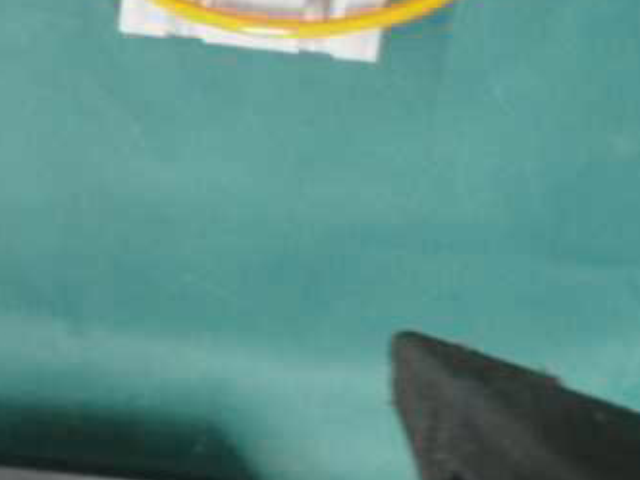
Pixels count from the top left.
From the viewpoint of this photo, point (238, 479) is 365 mm away.
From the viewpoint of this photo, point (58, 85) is 319 mm away.
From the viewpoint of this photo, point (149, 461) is 359 mm away.
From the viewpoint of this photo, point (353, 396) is 363 mm away.
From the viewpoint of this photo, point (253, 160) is 335 mm away.
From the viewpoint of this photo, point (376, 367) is 361 mm away.
